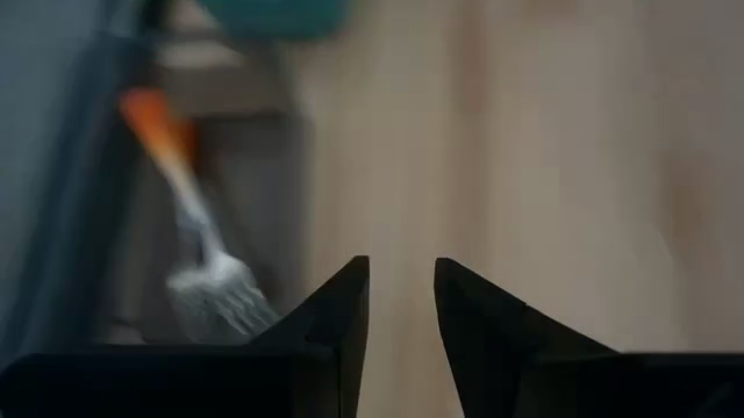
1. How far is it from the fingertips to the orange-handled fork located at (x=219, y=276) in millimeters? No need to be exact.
158 millimeters
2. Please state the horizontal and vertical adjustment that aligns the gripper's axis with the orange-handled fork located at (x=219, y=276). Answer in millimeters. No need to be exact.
left 104 millimeters, down 59 millimeters
